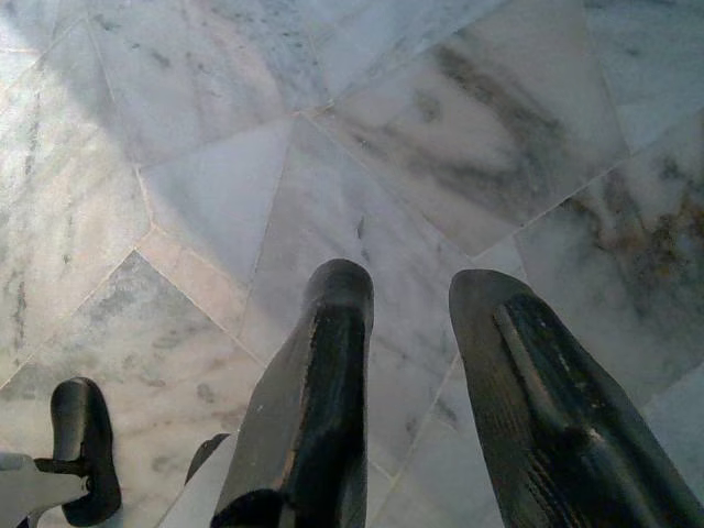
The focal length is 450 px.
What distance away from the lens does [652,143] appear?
0.672 meters

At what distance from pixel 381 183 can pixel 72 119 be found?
1.532ft

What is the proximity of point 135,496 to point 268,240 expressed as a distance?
396mm

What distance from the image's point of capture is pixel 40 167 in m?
0.649

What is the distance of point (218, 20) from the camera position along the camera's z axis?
677 mm

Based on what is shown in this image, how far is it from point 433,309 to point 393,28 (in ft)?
1.413

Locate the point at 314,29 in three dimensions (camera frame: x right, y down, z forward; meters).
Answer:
(-0.059, -0.350, 0.677)

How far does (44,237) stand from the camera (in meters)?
0.638

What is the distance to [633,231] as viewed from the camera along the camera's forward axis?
66.0 cm

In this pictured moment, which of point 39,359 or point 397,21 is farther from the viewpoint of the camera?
point 397,21

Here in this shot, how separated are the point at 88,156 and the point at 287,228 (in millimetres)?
312

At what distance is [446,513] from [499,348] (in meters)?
0.644

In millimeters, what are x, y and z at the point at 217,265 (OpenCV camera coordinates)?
(-193, 9, 637)

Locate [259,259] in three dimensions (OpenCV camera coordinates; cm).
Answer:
(-13.4, 0.0, 63.9)

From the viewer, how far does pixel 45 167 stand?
0.649 m

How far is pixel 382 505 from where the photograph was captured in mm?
612

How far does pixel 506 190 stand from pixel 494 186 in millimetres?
19

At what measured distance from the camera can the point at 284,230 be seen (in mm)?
643

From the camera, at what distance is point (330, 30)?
26.64 inches
